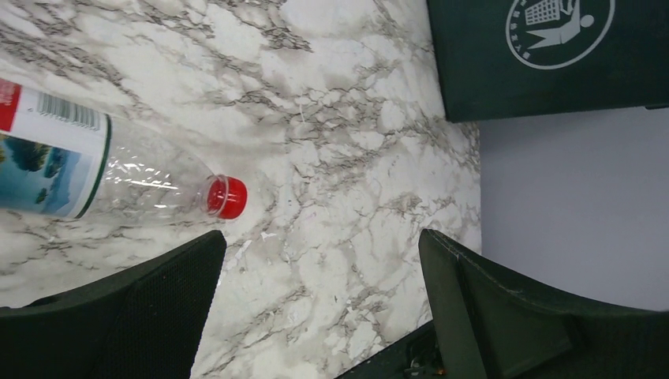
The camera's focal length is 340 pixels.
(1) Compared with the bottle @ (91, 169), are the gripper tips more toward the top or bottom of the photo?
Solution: The gripper tips are nearer the bottom of the photo than the bottle @ (91, 169).
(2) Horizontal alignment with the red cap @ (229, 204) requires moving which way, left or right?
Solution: The answer is left.
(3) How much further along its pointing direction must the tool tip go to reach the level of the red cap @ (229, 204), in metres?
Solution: That'd be 0.073 m.
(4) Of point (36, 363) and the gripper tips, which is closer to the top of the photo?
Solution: The gripper tips are nearer the top of the photo than point (36, 363).
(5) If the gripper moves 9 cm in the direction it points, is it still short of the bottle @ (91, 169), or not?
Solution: No
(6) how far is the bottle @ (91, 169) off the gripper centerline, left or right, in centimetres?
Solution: 11.6 cm to the left, approximately.
